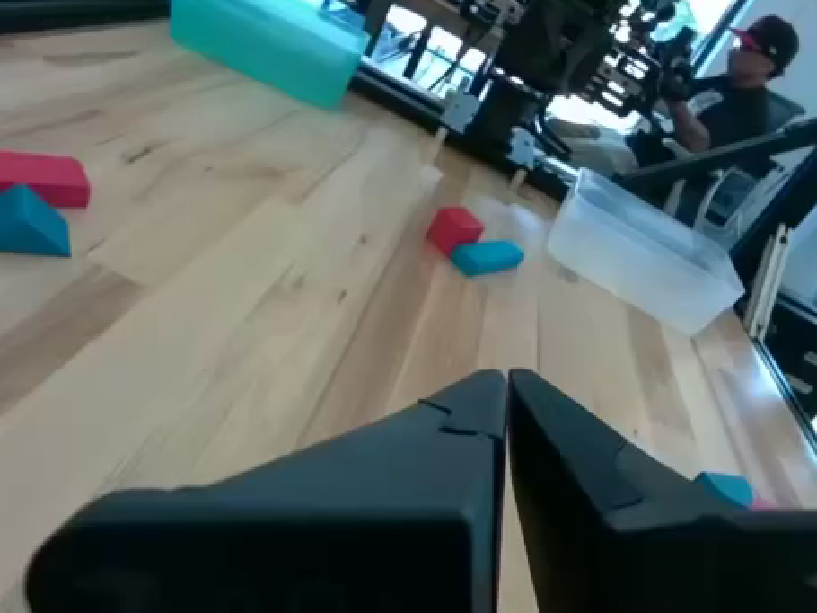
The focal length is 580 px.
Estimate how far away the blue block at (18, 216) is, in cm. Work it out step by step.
Physical span ≈ 3.3 cm
Endpoints: (16, 253), (21, 186)
Apparent span = √((21 − 16)² + (253 − 186)²) = 67 px
Depth = focal length × physical span / apparent span = 580 × 3.3 / 67 = 28.6 cm
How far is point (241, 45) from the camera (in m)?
0.547
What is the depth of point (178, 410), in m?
0.246
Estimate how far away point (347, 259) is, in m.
0.400
